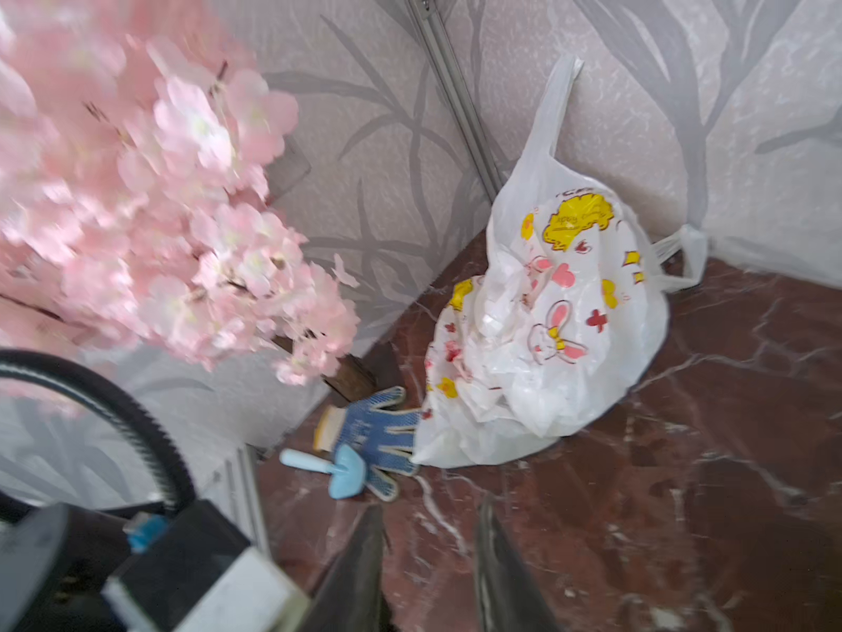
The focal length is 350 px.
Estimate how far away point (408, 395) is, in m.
0.584
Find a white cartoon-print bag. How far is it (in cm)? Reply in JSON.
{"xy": [551, 330], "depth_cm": 37.3}
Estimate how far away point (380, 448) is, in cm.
54.3
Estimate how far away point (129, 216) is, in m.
0.255
